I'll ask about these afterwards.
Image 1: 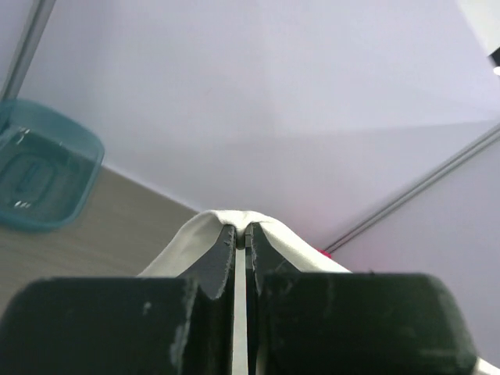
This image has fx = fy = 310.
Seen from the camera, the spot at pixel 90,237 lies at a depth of 73 centimeters.
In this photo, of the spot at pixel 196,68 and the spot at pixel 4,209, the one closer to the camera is the spot at pixel 4,209.
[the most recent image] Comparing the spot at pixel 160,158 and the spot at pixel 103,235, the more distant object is the spot at pixel 160,158.
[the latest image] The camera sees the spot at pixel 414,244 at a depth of 104 centimeters.
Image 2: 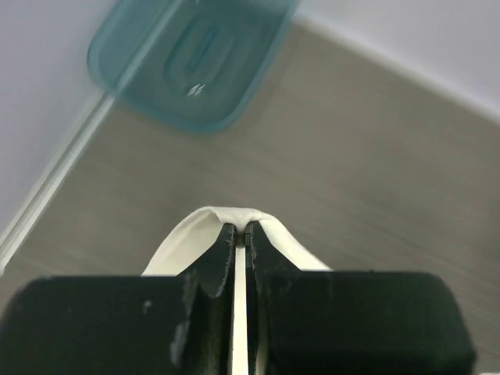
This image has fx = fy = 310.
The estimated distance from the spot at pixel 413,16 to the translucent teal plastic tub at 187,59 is 39 centimeters.
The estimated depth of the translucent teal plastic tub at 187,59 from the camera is 55 centimeters.
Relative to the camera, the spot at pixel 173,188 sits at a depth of 50 centimeters.
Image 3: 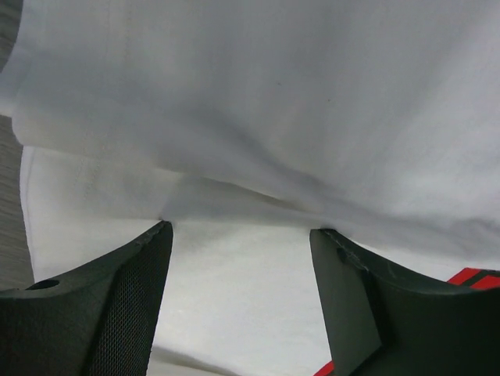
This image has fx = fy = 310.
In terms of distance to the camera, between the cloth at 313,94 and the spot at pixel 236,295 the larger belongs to the spot at pixel 236,295.
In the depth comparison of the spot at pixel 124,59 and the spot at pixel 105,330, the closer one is the spot at pixel 105,330.
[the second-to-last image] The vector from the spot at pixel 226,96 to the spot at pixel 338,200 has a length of 27 centimeters.
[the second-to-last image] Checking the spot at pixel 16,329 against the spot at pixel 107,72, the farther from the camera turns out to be the spot at pixel 107,72.
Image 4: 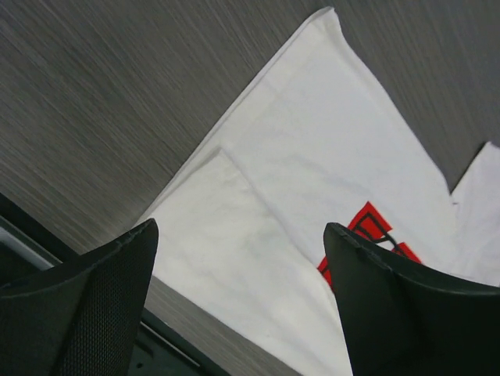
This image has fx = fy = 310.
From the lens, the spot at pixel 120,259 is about 10 centimeters away.
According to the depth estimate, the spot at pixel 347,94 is 38 centimeters from the camera.
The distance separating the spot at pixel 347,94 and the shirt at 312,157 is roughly 9 centimeters.
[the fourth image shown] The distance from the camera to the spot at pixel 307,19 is 34 centimeters.
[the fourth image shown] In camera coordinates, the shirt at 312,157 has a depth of 38 centimeters.
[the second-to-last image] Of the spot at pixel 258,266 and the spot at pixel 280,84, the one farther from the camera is the spot at pixel 258,266.
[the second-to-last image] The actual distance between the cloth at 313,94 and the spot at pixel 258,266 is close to 10 centimeters.
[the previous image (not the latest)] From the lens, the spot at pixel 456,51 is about 10 centimeters away.
